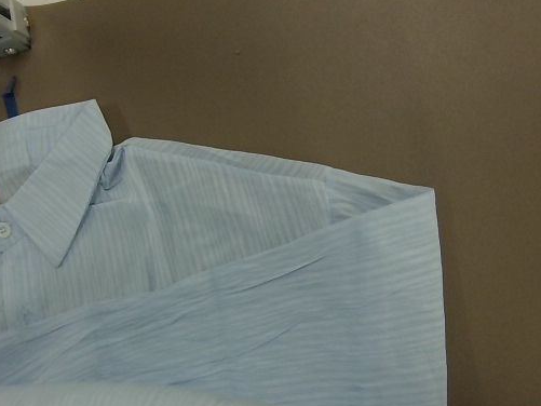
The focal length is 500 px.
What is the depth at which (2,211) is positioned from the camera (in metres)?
0.38

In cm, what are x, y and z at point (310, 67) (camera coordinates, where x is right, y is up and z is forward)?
(2.7, 9.3, 34.5)

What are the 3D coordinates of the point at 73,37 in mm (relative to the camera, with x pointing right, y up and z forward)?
(-152, 128, 379)

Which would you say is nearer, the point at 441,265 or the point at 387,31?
the point at 441,265

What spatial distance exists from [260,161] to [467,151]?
0.437ft

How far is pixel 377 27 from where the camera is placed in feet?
1.11

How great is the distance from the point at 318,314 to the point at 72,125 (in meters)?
0.23

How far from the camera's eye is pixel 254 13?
35.6 centimetres

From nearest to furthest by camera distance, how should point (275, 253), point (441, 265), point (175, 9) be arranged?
point (441, 265) < point (275, 253) < point (175, 9)

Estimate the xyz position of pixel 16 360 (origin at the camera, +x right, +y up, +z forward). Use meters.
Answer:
(-0.189, -0.117, 0.364)

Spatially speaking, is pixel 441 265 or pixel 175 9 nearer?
pixel 441 265

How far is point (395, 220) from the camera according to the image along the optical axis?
0.31 m

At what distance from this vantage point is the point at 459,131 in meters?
0.32

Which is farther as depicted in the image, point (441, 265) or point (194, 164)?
point (194, 164)

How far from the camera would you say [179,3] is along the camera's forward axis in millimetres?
367

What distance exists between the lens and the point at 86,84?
1.232 feet

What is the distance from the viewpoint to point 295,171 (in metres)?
0.34

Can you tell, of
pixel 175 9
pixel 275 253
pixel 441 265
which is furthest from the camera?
pixel 175 9

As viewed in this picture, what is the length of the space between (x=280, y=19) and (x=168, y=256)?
7.27 inches

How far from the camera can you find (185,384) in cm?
34.0

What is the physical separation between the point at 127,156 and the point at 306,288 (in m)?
0.16

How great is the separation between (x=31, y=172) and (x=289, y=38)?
21.8cm

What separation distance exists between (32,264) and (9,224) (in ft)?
0.12
